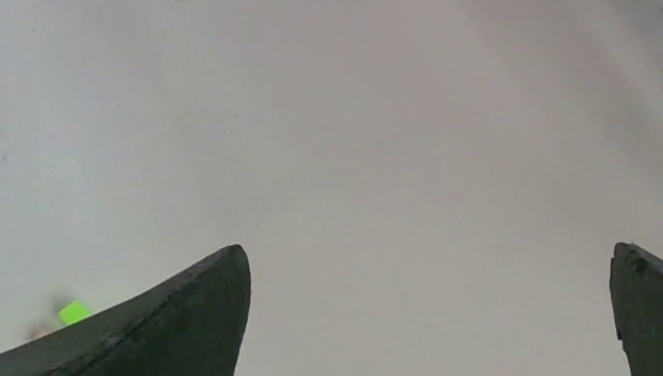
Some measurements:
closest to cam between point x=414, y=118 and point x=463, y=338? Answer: point x=463, y=338
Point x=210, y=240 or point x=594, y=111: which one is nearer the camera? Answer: point x=210, y=240
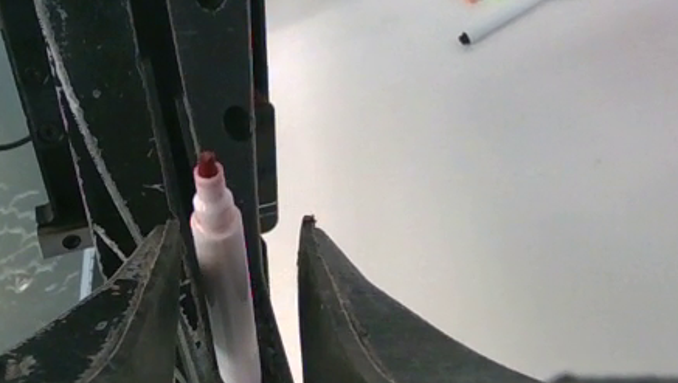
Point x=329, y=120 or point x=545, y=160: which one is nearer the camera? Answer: point x=545, y=160
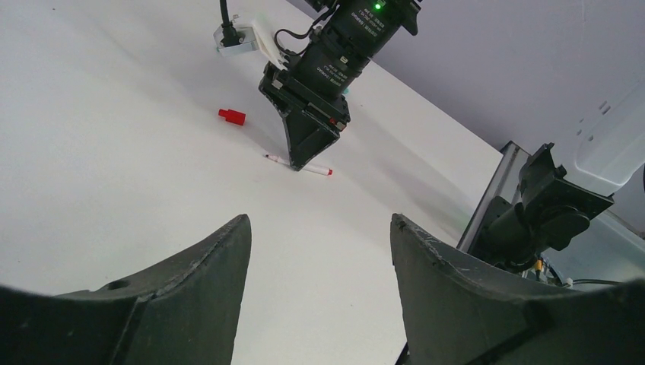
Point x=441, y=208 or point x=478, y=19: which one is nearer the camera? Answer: point x=441, y=208
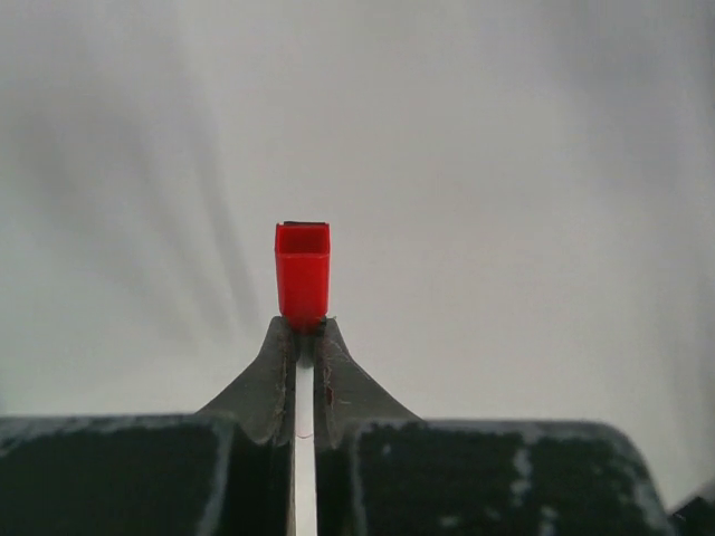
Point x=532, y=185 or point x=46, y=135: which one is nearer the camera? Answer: point x=46, y=135
